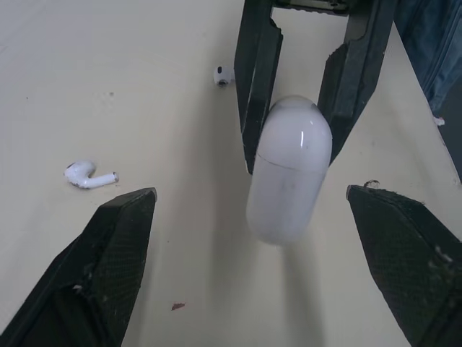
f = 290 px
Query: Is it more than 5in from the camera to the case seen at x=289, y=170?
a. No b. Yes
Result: a
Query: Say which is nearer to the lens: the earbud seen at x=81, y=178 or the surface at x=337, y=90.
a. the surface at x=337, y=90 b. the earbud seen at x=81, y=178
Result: a
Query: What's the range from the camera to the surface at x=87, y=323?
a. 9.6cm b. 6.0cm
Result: b
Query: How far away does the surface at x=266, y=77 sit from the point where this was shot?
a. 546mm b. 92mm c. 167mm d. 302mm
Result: b
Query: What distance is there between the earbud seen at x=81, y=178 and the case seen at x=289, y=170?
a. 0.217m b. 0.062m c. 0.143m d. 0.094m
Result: c
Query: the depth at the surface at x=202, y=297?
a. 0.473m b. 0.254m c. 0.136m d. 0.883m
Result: c
